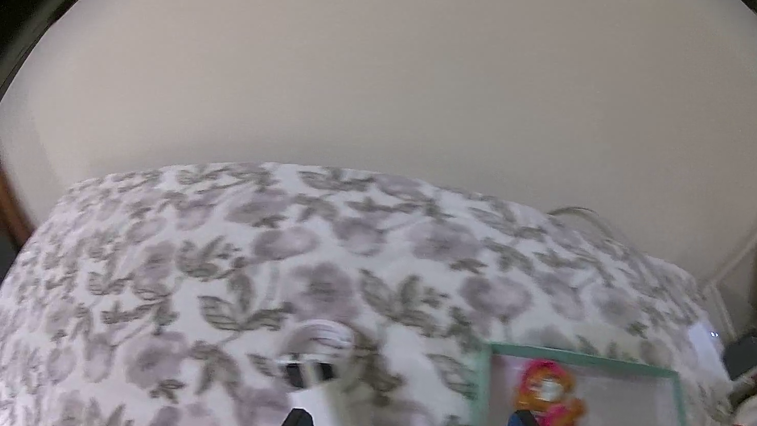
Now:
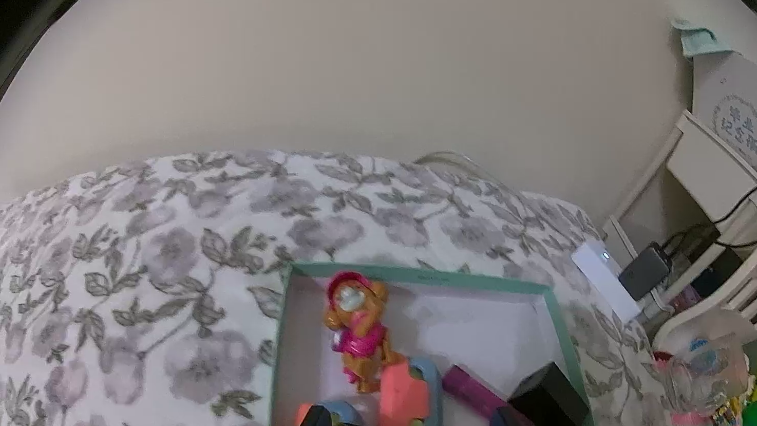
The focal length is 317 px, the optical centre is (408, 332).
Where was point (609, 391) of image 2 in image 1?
out of view
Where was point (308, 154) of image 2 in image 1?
[458, 192]
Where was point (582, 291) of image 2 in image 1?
[691, 367]
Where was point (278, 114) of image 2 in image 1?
[424, 140]
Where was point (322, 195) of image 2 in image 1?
[485, 248]
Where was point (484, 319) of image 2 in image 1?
[628, 400]
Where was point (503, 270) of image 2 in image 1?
[639, 347]
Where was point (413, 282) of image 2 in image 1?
[582, 365]
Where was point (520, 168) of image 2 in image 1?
[646, 230]
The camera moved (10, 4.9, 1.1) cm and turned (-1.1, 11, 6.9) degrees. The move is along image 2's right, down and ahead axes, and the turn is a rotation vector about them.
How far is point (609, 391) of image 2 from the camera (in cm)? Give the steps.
Same point in image 1: out of view, so can't triangulate
Depth by eye ≈ 27.5 cm
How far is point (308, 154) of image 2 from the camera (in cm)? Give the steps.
Same point in image 1: (458, 192)
Lens distortion: too large to triangulate
Depth by eye ≈ 34.8 cm
